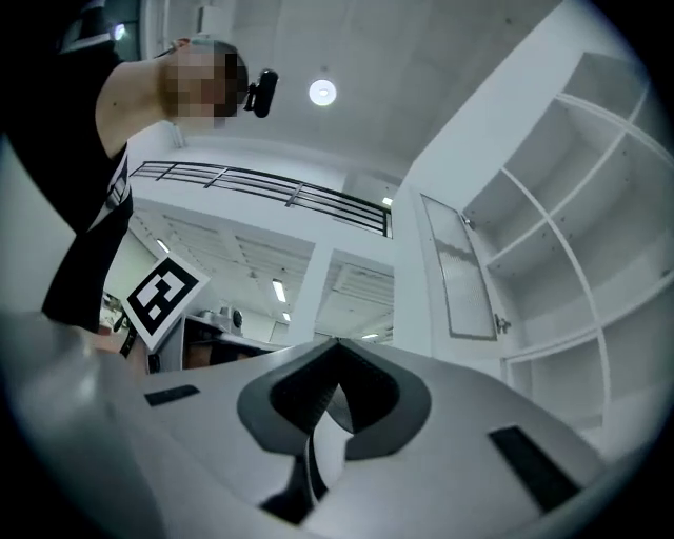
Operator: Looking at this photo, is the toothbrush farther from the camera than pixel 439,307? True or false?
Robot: toothbrush not found
